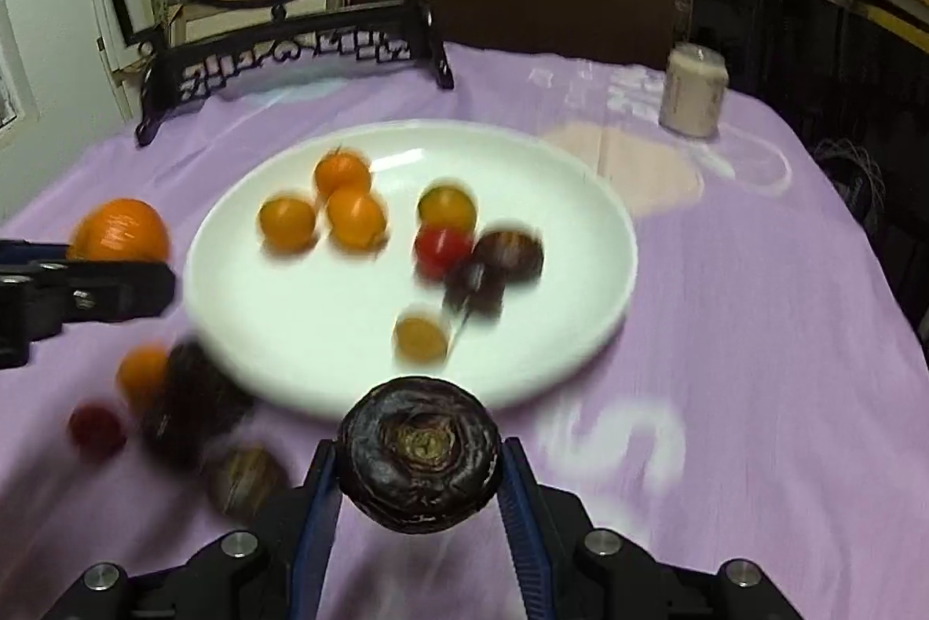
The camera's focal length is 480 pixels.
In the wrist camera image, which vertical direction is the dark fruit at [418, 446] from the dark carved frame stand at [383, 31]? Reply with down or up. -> down
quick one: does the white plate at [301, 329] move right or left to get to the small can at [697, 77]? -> right
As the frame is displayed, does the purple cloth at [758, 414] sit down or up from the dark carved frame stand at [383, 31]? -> down
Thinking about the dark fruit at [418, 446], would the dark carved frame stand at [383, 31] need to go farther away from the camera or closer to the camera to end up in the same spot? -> closer
